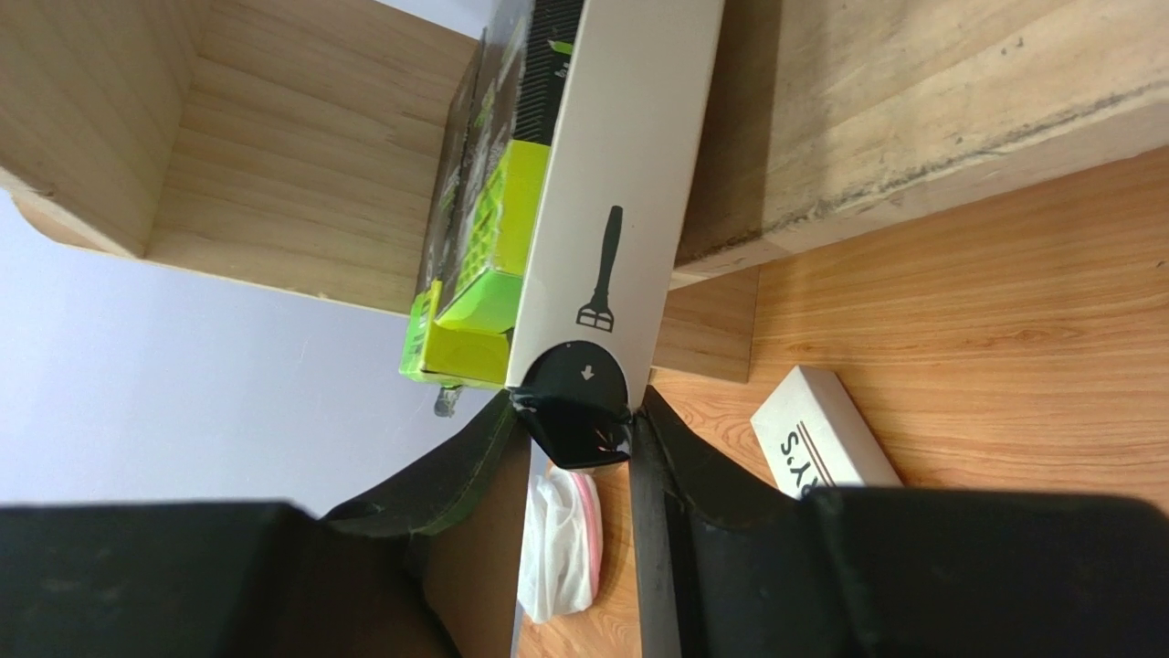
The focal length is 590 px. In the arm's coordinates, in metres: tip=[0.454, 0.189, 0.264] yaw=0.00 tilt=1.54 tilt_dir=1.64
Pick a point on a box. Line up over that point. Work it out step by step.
Box: at (822, 451)
Spot straight below the gripper: (1136, 519)
Gap right in the image: about -0.111 m
Gap up in the image: about 0.066 m
Image right, in the arm's axes = (cos(yaw), sin(yaw)) = (cos(0.00), sin(0.00)) = (1.000, 0.000)
Image up, in the arm's axes = (-sin(yaw), cos(yaw)) = (0.000, 1.000)
Move = gap right * image right + gap up * image up = -0.111 * (1.000, 0.000) + 0.066 * (0.000, 1.000) = (-0.111, 0.066) m
New position = tip + move = (0.454, 0.189) + (-0.111, 0.066) = (0.343, 0.255) m
Length of the move = sqrt((-0.111)^2 + 0.066^2) = 0.129 m
Lined up to begin with (within 0.02 m)? 0.129 >= 0.02, so no
